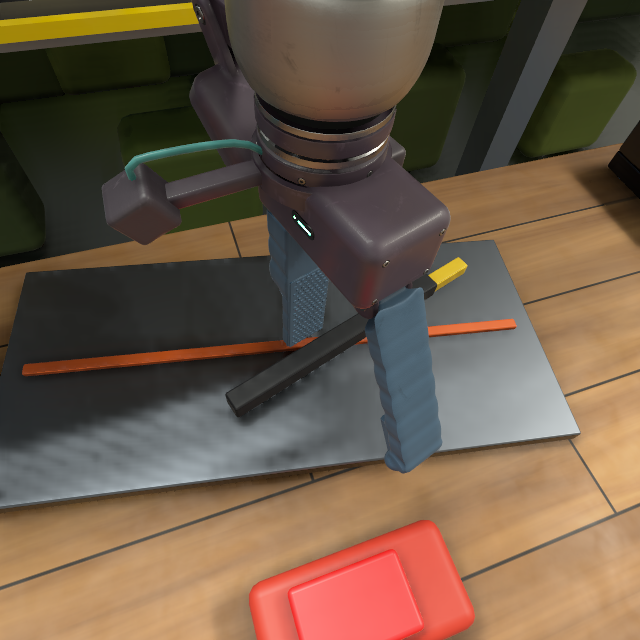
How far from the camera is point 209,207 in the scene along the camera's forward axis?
39.75 inches

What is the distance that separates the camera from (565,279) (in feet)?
1.631

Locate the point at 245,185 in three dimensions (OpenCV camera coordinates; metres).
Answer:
(-0.035, -0.063, 0.217)

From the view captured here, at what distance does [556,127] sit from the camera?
122.2 centimetres

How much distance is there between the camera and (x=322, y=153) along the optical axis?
0.193m

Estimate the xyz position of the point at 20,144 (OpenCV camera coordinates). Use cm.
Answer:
(-79.8, -46.8, 123.0)

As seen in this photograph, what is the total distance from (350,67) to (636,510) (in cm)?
40.4

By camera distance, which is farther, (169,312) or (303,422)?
(169,312)

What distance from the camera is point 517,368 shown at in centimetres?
41.9

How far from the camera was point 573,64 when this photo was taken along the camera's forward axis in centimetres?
115.3

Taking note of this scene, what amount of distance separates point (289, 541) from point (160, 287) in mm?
256

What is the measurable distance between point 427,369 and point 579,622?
0.749ft

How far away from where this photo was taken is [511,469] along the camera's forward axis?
383mm

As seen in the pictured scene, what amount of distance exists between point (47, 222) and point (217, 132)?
102.5cm

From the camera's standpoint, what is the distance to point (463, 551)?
34.8 cm

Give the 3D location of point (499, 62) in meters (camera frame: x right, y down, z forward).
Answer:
(0.288, -0.413, 0.741)

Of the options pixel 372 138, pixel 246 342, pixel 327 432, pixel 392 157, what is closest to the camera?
pixel 372 138

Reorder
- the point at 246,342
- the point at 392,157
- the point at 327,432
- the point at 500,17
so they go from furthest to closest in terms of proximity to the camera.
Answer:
the point at 500,17 → the point at 246,342 → the point at 327,432 → the point at 392,157

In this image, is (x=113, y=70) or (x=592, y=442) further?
(x=113, y=70)

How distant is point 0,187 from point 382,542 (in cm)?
95.3

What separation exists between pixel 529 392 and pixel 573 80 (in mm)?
1061

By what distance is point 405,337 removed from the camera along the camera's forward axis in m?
0.250

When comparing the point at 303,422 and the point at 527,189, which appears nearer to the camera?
the point at 303,422
